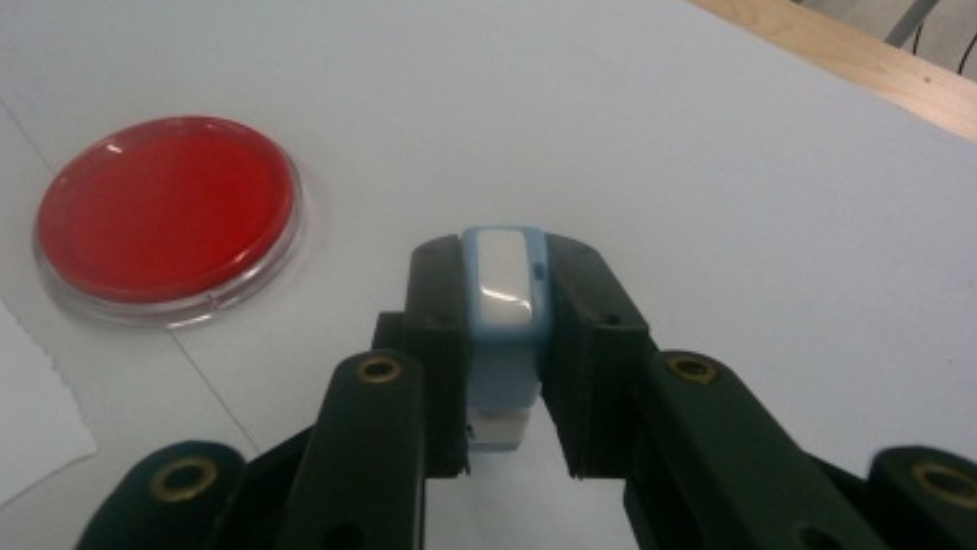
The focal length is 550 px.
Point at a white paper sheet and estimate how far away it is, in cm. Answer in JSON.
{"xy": [1, 434], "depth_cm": 14.1}
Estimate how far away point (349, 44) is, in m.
0.25
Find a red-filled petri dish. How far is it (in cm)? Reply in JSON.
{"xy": [166, 230], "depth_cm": 16.8}
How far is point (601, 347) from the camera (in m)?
0.07
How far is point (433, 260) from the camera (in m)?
0.10
